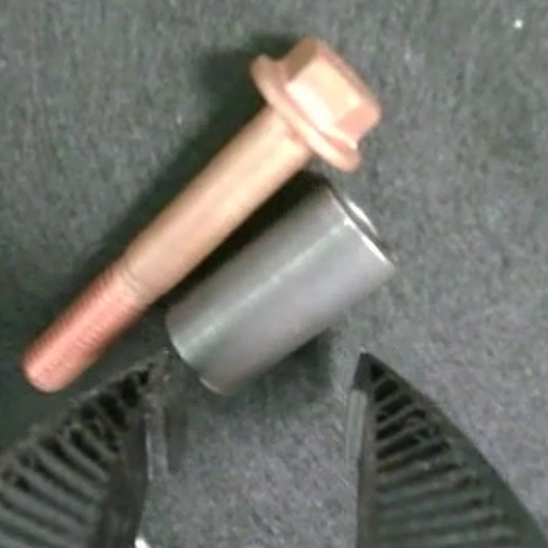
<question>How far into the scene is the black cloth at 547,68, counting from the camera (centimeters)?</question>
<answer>11.5 centimeters</answer>
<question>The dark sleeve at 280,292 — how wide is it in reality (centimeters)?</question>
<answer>1.9 centimeters</answer>
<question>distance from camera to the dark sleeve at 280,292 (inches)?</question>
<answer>4.9 inches</answer>
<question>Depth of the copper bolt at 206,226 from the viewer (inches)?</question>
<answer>4.9 inches</answer>
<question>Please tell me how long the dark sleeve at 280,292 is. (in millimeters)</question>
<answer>39 millimeters</answer>
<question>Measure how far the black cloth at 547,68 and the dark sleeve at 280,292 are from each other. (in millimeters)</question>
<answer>53 millimeters</answer>
